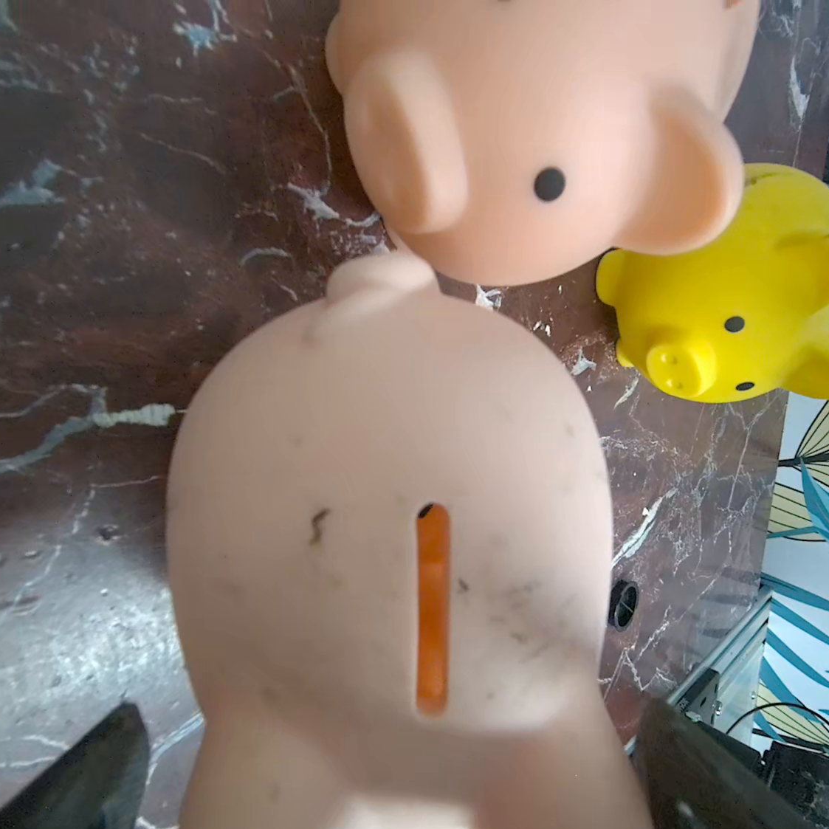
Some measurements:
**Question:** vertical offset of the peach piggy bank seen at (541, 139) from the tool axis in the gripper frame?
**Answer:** up 9.4 cm

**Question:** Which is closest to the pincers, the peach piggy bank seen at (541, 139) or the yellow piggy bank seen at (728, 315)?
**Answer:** peach piggy bank

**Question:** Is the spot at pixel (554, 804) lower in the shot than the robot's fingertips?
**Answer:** yes

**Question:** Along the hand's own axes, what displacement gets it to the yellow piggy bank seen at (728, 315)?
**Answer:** right 15.4 cm; up 3.4 cm; forward 16.3 cm

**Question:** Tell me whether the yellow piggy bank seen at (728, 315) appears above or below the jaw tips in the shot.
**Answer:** above

